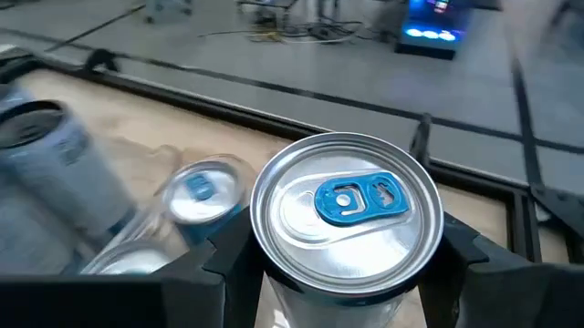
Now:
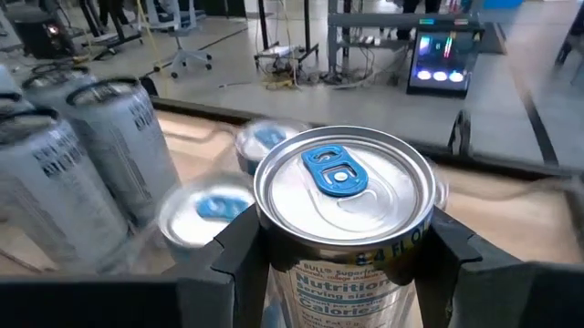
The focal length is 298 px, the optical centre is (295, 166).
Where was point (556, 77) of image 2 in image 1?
[548, 39]
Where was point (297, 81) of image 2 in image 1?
[283, 33]
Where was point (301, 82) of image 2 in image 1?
[287, 34]
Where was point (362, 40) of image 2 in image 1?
out of view
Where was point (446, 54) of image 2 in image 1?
[441, 9]
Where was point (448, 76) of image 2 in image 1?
[438, 35]
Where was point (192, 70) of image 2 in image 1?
[169, 15]
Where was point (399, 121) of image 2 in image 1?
[384, 82]
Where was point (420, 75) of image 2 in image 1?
[410, 32]
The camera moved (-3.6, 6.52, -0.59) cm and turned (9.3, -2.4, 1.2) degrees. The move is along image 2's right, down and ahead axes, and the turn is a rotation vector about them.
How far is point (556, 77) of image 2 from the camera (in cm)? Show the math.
Match in image 1: (548, 39)
Lens distortion: small
Without the rotation = (548, 39) rotated by (-9.3, 2.4, -1.2) degrees = (553, 84)
Shift in y = 84 - 77 = 7 px, too small to triangulate
Depth by eye ~ 258.6 cm
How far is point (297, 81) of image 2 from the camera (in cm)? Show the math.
Match in image 1: (283, 33)
Lens distortion: small
Without the rotation = (283, 33) rotated by (-9.3, 2.4, -1.2) degrees = (294, 88)
Shift in y = 88 - 81 = 7 px, too small to triangulate
Depth by eye ~ 297.1 cm
